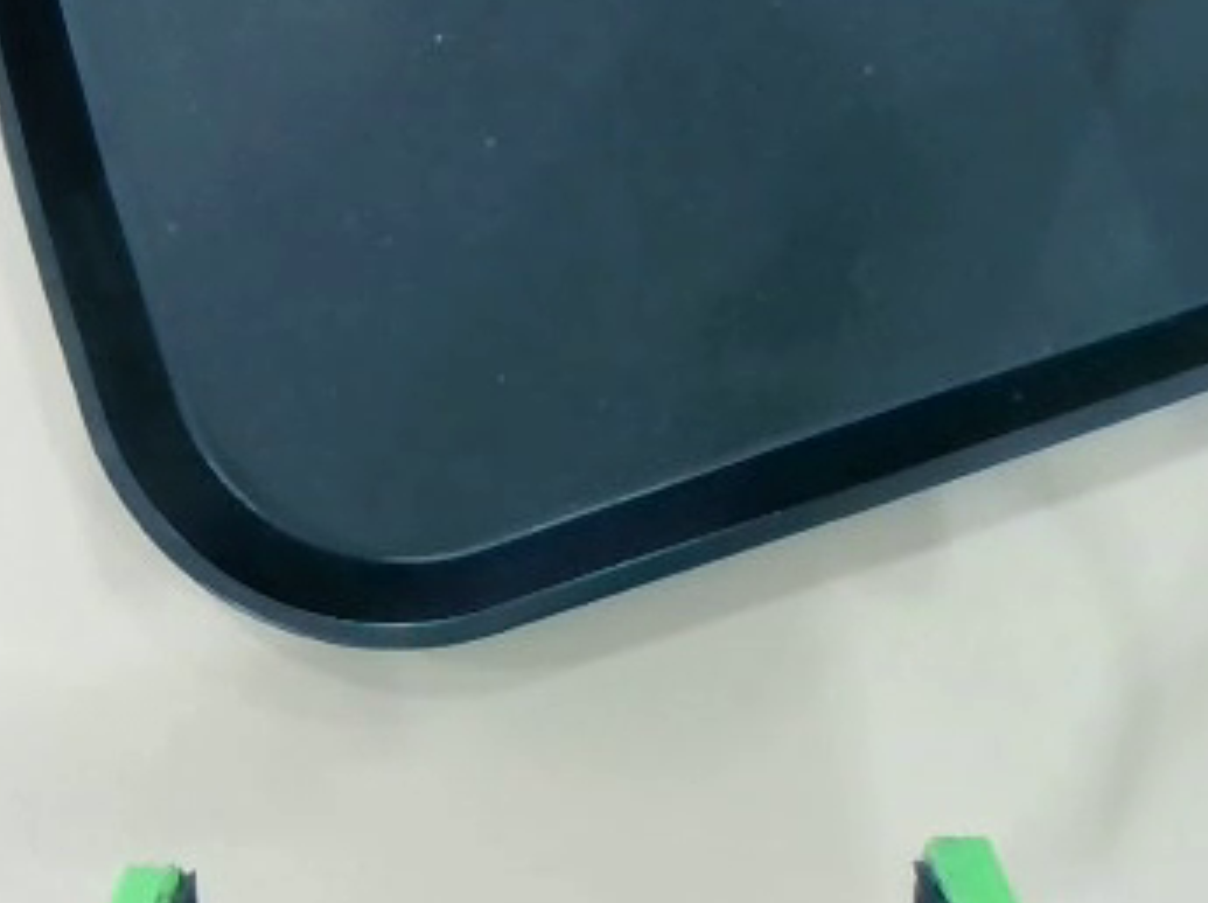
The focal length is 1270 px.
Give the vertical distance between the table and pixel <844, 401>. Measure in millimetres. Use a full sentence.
Measured up from the table, pixel <844, 401> is at 0 millimetres.
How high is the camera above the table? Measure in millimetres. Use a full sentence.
The lens's height over the table is 227 millimetres.
